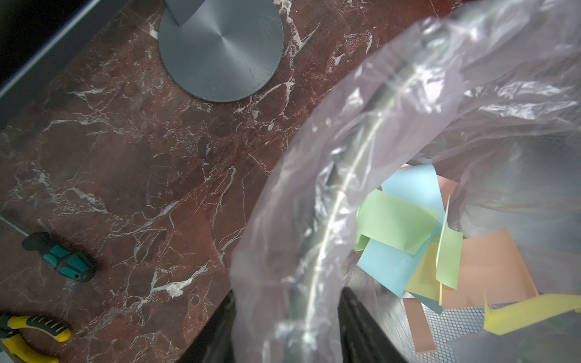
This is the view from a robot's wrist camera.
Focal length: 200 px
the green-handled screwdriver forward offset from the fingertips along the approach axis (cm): 14
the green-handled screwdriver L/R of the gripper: left
